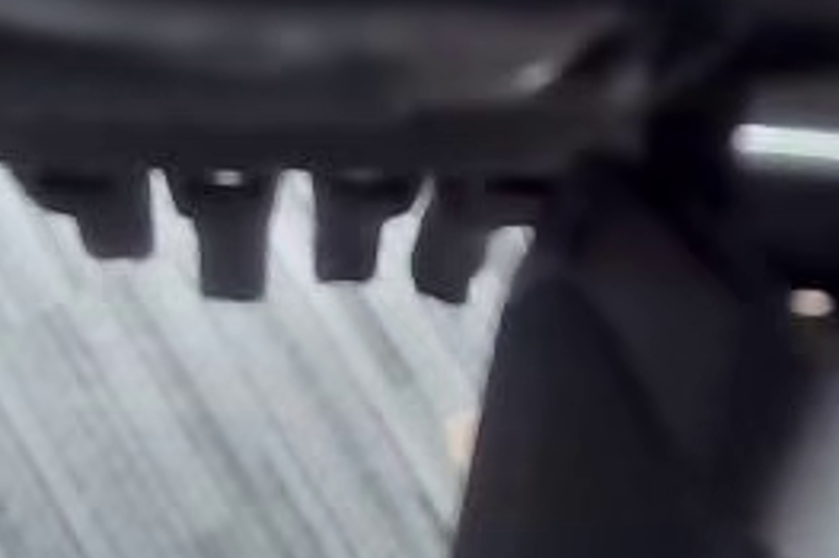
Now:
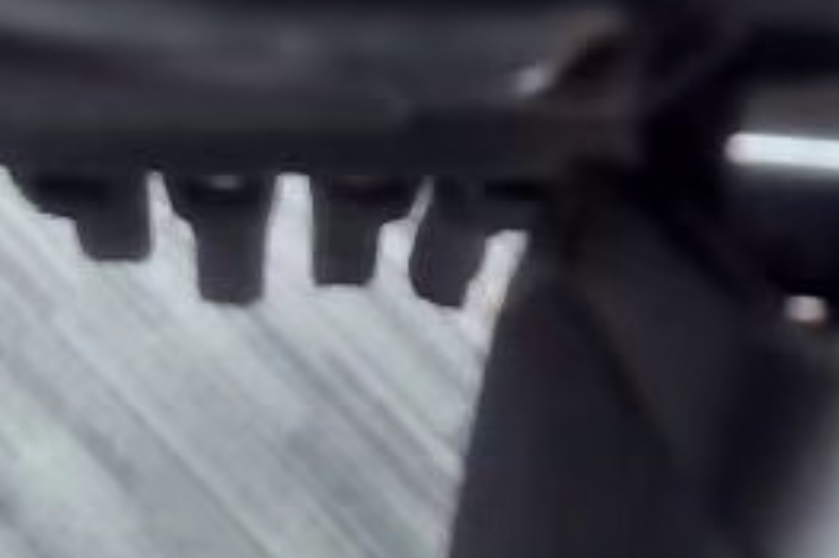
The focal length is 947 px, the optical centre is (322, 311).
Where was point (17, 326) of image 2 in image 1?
out of view
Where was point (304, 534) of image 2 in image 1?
out of view
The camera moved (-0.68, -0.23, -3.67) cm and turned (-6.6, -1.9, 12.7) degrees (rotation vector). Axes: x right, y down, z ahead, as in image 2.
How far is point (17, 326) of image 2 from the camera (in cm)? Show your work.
In image 1: out of view, so can't triangulate
Depth ≈ 54.4 cm
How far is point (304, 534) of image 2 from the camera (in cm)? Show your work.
In image 1: out of view, so can't triangulate
Depth ≈ 55.8 cm
